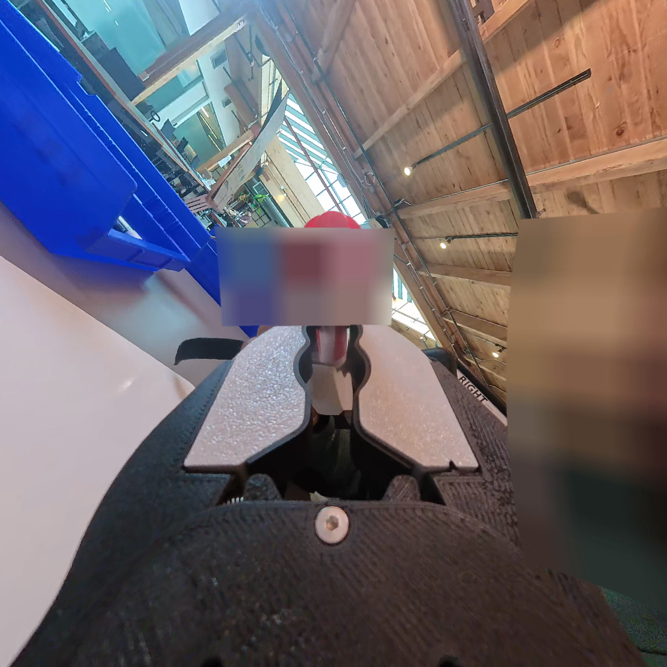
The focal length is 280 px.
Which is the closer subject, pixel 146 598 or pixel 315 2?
pixel 146 598

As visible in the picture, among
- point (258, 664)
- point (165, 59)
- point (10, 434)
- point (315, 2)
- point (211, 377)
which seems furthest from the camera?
point (165, 59)

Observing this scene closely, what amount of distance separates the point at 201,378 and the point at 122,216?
293mm

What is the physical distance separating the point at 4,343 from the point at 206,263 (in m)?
0.474

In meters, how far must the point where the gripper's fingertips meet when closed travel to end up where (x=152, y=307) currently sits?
0.308

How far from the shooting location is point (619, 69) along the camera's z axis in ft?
5.993

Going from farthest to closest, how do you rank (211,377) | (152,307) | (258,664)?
1. (152,307)
2. (211,377)
3. (258,664)

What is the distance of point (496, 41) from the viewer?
89.17 inches

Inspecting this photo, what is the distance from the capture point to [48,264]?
0.793 feet

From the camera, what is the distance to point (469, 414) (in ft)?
0.251

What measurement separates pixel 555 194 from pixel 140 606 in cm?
369.2

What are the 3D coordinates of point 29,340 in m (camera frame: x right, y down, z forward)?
(-0.192, 0.005, 0.177)

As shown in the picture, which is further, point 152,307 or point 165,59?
point 165,59

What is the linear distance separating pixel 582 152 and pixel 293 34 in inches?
169.53

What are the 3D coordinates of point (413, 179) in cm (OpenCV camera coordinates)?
(125.2, -242.5, 439.5)

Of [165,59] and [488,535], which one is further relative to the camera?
[165,59]

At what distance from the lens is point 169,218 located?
0.433 meters

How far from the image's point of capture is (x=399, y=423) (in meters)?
0.073

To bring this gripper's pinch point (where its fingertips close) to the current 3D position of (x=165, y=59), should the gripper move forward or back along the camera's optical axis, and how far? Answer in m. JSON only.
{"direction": "forward", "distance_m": 3.830}

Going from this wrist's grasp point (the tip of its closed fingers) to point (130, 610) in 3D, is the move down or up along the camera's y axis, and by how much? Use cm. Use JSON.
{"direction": "down", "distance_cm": 4.9}

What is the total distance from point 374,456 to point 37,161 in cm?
35.7

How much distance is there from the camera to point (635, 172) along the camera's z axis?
1866 mm

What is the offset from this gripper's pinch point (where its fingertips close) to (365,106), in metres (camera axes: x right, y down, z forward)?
(0.478, -3.371, 4.015)

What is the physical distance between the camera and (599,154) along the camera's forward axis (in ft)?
7.283

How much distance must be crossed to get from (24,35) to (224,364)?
53.9 cm

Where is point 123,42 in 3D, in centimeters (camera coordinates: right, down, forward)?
(-311.1, -430.8, 413.8)

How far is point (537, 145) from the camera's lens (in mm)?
2548
